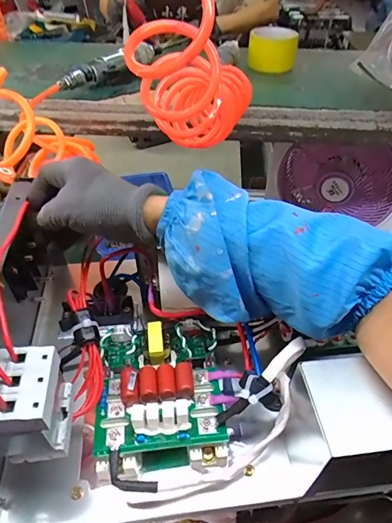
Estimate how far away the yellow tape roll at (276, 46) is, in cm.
75.4
